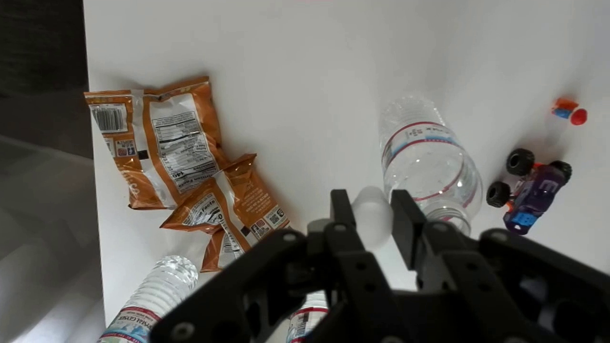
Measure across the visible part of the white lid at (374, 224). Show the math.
Actual size ≈ 3.1 cm
Edge pixels: (366, 186), (380, 247)
Size in pixels = sqrt((380 - 366)^2 + (247 - 186)^2) = 63 px
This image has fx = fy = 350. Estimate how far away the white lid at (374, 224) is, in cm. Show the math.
Depth = focal length * actual size / size in pixels = 350 * 3.1 / 63 = 17.2 cm
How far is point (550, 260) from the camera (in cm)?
10.7
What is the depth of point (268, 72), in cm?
35.6
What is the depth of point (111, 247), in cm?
50.8
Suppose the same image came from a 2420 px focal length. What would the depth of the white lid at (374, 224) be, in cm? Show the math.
Depth = focal length * actual size / size in pixels = 2420 * 3.1 / 63 = 119.1 cm
